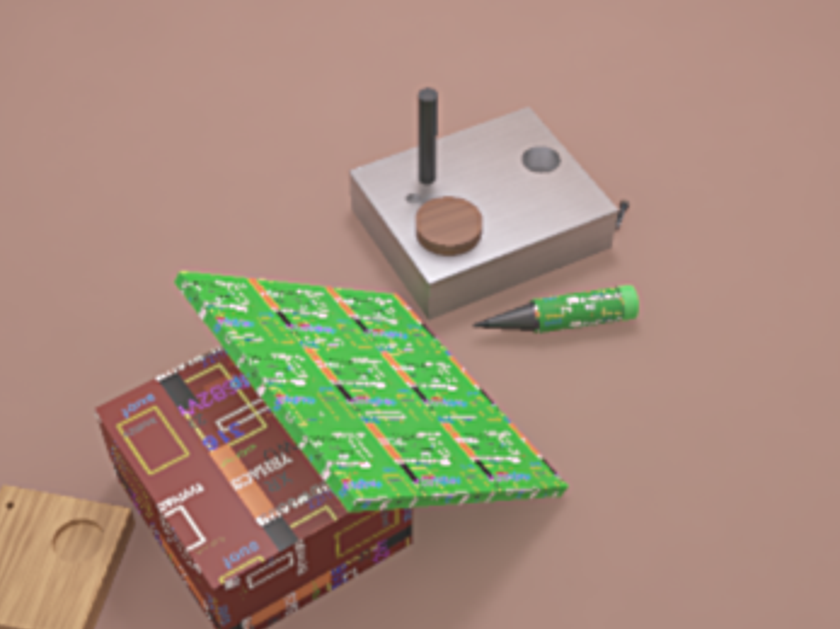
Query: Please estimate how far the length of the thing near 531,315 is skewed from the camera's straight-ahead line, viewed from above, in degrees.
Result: 78
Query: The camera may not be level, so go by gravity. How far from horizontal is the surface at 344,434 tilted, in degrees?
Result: 37
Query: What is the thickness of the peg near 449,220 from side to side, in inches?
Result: 1.5
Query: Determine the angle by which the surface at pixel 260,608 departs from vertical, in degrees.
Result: 0
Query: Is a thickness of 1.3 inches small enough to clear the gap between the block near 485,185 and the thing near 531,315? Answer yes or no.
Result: No
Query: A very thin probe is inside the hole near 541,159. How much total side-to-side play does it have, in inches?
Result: 0.9
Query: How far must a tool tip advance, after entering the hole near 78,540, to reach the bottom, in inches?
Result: 0.2
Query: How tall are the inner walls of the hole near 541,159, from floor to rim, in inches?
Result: 0.7
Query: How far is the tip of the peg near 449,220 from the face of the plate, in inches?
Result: 0.3
